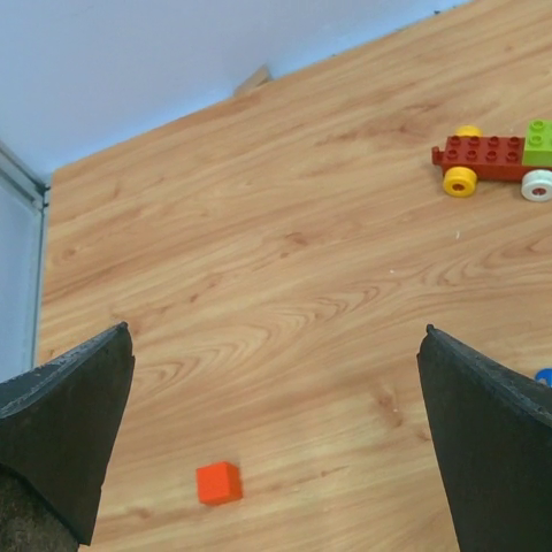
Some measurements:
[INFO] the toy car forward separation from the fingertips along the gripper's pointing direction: 24.7 cm.
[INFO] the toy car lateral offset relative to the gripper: 20.3 cm right.
